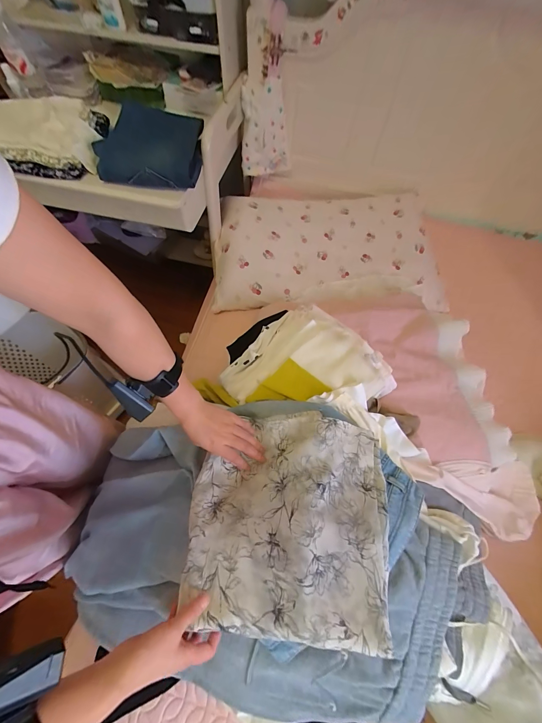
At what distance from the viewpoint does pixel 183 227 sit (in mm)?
801

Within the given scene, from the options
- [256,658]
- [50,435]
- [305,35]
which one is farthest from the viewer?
[305,35]

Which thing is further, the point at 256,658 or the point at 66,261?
the point at 256,658

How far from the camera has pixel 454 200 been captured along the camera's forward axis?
1351 mm

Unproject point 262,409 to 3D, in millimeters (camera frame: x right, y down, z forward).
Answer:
(-16, 90, 558)

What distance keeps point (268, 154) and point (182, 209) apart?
1.458 feet

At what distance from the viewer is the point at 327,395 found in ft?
1.794

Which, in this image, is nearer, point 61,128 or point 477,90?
point 61,128

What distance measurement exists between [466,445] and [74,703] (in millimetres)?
676

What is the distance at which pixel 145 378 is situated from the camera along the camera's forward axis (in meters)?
0.410

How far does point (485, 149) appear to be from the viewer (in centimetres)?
104.4

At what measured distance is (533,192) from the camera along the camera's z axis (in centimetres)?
110.8

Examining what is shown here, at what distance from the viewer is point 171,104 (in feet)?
2.938

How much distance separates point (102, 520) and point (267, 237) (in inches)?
32.30

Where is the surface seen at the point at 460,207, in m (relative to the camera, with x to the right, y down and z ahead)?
(0.871, -0.709, 1.356)

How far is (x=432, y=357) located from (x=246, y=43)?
41.11 inches

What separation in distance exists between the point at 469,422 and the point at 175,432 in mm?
599

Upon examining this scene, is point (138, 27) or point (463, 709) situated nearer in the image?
point (463, 709)

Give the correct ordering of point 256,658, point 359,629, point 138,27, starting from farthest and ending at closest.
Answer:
point 138,27 → point 256,658 → point 359,629

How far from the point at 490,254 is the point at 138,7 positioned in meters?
1.213

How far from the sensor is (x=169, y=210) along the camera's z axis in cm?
75.4

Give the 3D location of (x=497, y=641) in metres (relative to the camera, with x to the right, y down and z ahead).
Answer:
(0.370, 0.456, 0.481)

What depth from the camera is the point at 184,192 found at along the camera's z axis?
0.727 m
